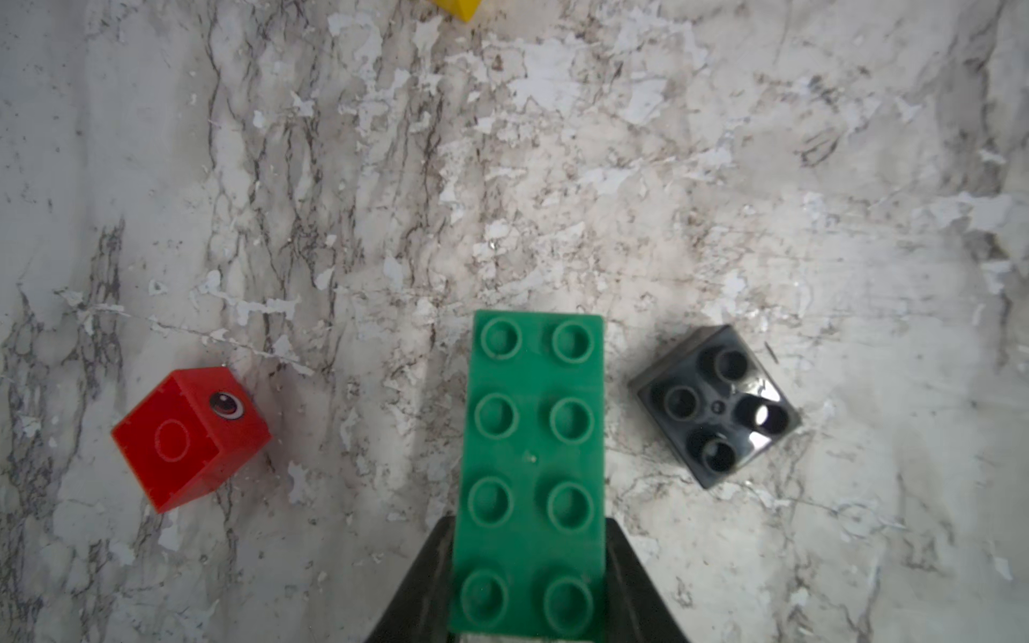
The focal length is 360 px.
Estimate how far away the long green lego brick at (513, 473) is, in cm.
7.4
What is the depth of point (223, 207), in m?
0.14
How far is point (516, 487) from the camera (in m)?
0.07
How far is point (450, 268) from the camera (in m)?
0.13
